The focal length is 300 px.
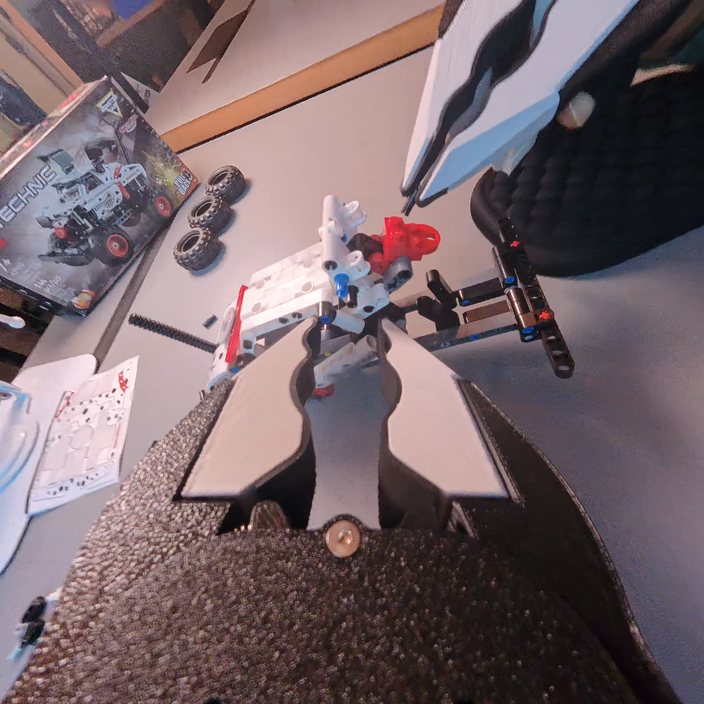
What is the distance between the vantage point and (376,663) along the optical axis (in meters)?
0.039

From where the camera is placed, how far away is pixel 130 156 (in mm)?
389

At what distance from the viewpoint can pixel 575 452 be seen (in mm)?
157

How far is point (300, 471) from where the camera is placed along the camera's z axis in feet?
0.230

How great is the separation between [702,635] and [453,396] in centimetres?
15.0

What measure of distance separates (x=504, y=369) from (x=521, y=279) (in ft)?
0.207

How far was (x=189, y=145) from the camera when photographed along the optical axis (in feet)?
1.792

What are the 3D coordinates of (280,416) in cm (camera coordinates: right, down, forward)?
(-2.0, 1.8, 8.2)

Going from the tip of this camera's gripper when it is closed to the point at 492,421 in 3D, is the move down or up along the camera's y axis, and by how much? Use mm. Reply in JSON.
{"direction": "down", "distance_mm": 33}

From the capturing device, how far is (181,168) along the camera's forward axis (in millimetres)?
440

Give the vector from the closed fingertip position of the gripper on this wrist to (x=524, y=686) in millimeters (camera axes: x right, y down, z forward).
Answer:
(22, 57, -115)

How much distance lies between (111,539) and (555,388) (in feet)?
0.666

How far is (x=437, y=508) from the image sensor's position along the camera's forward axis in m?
0.064

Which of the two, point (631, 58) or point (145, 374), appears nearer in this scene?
point (631, 58)

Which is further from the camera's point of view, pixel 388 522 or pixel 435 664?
pixel 388 522

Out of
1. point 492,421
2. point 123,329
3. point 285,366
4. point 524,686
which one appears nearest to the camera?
point 524,686

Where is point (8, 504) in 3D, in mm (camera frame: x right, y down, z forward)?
(-337, 149, 290)

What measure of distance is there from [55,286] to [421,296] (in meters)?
0.468

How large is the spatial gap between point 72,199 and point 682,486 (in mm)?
597

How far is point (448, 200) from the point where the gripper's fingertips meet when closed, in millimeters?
189

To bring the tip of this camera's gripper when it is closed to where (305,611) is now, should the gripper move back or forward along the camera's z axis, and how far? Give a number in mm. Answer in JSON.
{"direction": "back", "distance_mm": 109}

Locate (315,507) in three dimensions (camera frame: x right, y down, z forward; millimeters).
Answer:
(-24, 101, 192)

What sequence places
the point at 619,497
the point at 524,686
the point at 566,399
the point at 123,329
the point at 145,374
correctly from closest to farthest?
the point at 524,686
the point at 619,497
the point at 566,399
the point at 145,374
the point at 123,329

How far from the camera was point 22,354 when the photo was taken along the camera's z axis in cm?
164.7

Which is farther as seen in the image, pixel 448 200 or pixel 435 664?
pixel 448 200

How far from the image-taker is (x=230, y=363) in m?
0.159

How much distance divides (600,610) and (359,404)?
169 millimetres
